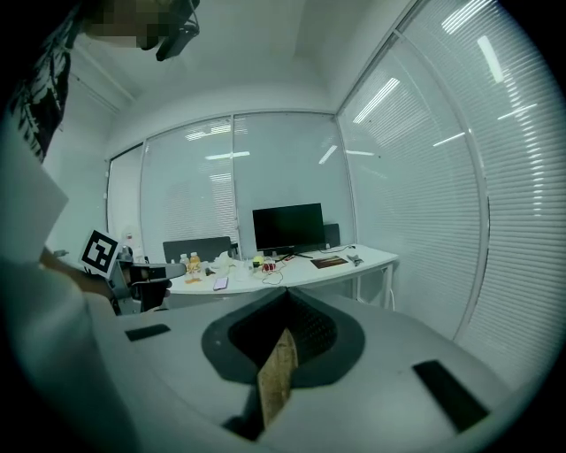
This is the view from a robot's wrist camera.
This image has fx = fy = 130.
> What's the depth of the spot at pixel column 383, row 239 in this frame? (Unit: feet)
Approx. 3.3 ft
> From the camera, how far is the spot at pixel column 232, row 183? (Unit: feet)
Approx. 4.2 ft
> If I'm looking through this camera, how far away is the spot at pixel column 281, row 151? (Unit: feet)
Approx. 4.2 ft
